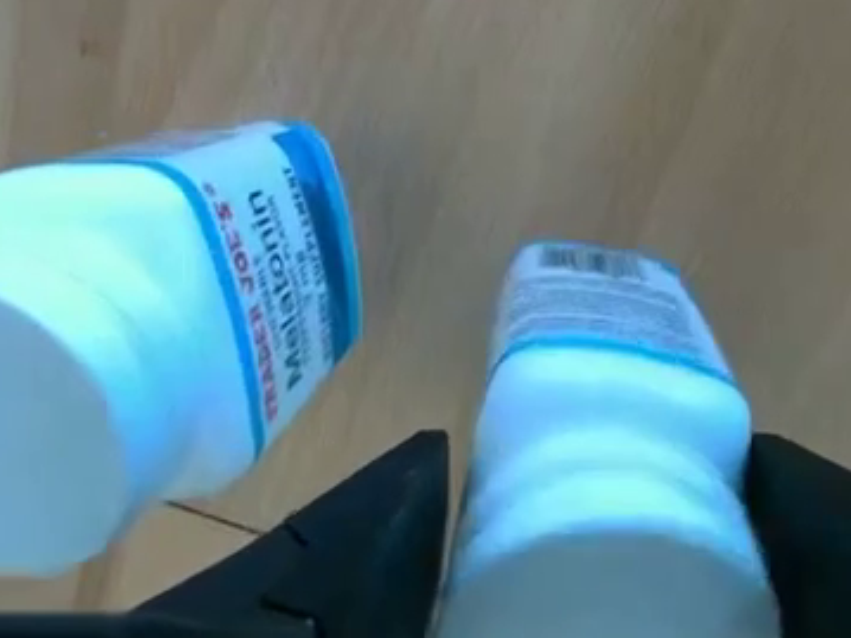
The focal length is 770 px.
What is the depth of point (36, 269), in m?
0.085
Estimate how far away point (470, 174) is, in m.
0.154
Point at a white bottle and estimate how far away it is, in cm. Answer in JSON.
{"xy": [74, 349], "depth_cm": 8.2}
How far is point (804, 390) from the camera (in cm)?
16.4
